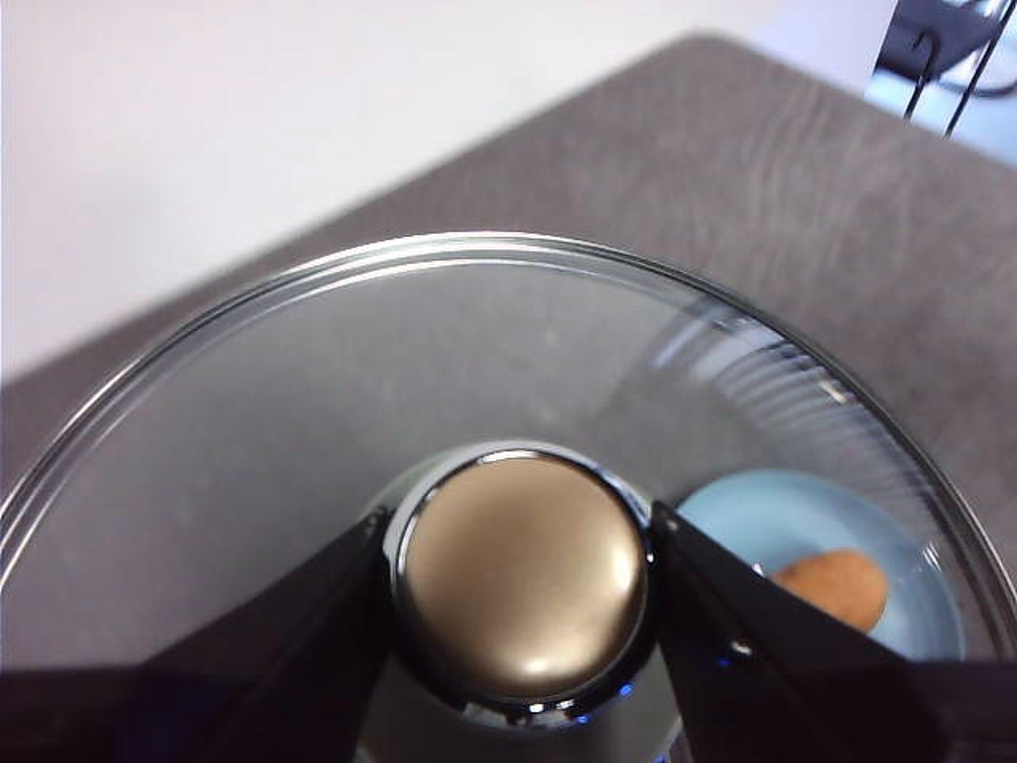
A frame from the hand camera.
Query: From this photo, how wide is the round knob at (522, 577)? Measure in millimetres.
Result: 39
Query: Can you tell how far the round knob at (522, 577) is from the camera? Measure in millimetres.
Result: 101
